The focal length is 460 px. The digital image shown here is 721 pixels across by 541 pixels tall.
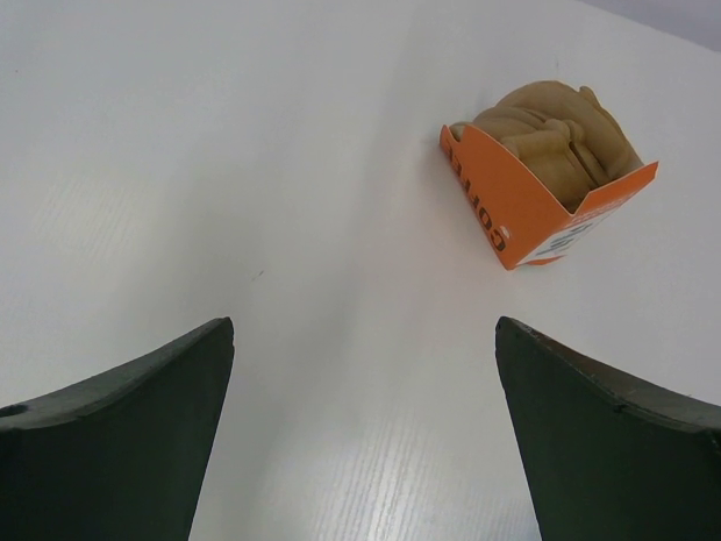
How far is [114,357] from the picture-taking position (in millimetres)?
306

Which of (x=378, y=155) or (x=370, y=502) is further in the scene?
(x=378, y=155)

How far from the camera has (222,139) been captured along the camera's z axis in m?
0.365

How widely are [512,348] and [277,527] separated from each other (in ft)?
0.764

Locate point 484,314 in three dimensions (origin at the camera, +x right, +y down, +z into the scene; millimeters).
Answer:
(95, 34, 347)

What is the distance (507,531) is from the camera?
0.994 feet

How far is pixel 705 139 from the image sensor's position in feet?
1.405

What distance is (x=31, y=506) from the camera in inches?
2.44

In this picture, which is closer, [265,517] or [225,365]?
[225,365]

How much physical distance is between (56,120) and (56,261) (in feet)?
0.381

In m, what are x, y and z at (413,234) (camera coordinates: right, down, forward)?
(0.042, -0.028, 0.360)

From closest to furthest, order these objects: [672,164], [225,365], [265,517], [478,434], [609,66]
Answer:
1. [225,365]
2. [265,517]
3. [478,434]
4. [672,164]
5. [609,66]

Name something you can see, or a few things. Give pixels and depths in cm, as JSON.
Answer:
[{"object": "filter", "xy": [558, 134], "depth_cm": 27.1}, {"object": "orange box", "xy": [506, 215], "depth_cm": 30.8}]

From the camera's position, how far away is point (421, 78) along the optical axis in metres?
0.407

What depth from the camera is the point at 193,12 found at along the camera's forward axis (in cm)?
39.9

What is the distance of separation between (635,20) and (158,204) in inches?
19.90

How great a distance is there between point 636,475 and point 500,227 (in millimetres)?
273

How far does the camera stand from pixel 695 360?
1.170ft
